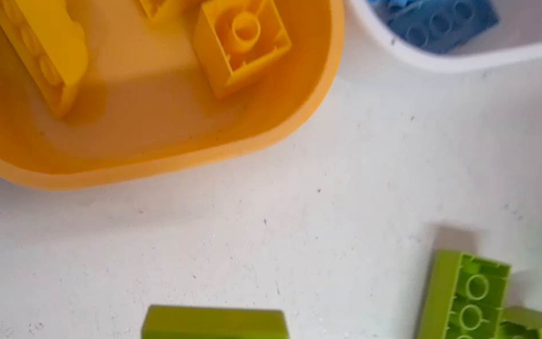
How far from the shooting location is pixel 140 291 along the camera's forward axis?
19.8cm

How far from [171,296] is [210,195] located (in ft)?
0.189

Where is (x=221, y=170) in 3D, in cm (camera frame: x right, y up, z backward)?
(-3.0, -0.1, -21.8)

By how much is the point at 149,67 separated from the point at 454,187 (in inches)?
7.60

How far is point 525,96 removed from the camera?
27.9 cm

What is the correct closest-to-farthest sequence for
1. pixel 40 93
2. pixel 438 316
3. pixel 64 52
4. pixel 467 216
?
pixel 64 52
pixel 40 93
pixel 438 316
pixel 467 216

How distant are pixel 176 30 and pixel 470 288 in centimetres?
21.4

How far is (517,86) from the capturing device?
278mm

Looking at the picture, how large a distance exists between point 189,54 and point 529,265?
241 mm

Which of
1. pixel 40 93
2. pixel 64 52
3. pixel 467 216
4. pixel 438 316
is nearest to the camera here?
pixel 64 52

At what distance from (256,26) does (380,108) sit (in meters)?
0.098

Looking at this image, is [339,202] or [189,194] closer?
[189,194]

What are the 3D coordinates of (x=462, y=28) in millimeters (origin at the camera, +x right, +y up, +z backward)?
(104, 72, -255)

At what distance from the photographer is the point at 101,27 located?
20.5 cm

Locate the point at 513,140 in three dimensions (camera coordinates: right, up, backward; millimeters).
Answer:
(144, 14, -274)

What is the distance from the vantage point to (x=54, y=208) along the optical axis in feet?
0.621

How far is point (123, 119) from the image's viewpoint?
0.202 meters

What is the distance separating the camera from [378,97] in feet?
0.821

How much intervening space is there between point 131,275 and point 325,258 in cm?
11.3

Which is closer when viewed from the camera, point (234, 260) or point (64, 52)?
point (64, 52)

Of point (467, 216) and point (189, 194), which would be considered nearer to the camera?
point (189, 194)

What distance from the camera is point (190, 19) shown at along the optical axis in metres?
0.219

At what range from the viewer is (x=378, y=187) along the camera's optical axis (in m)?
0.245
